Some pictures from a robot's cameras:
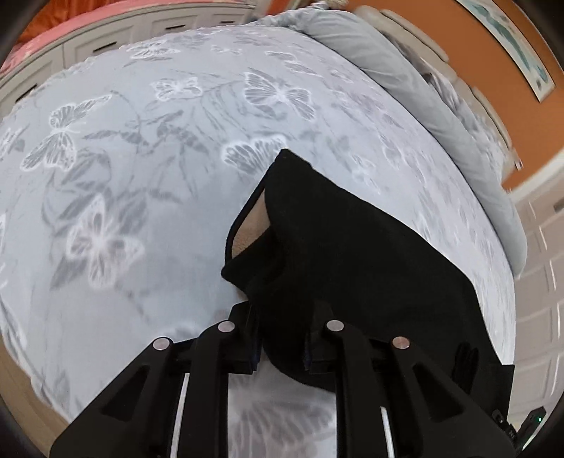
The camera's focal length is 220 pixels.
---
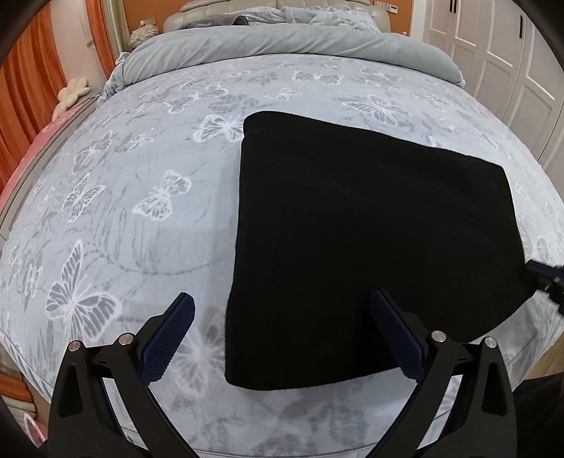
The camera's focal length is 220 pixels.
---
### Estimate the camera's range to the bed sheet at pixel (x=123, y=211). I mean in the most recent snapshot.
8.3 inches

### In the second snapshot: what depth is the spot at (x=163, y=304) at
5.9 inches

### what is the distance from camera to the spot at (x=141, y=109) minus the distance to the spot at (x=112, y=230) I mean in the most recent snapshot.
8.5 inches

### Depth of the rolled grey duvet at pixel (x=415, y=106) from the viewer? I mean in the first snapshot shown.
24.5 inches

